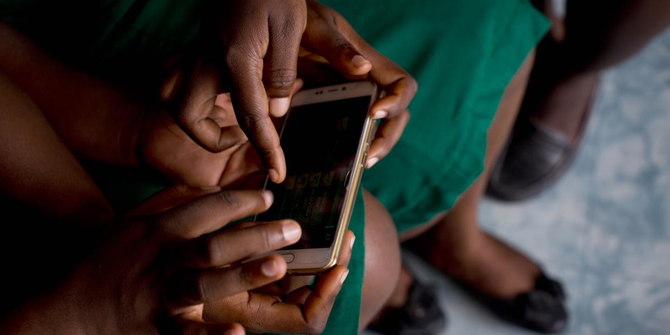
Q: At what distance from the camera does the smartphone at (321, 170) appear (cm)?
A: 57.5 cm
Q: At what distance from the camera does the black leather shoe at (536, 154) appear (cm)?
A: 89.0 cm
Q: At what distance from the camera does pixel (137, 65) appear (cm)?
A: 64.1 cm
Q: At what distance from the camera does pixel (613, 221) appear (cm)?
A: 88.9 cm
Q: At what distance from the camera does pixel (242, 254) appear (cm)?
A: 46.4 cm
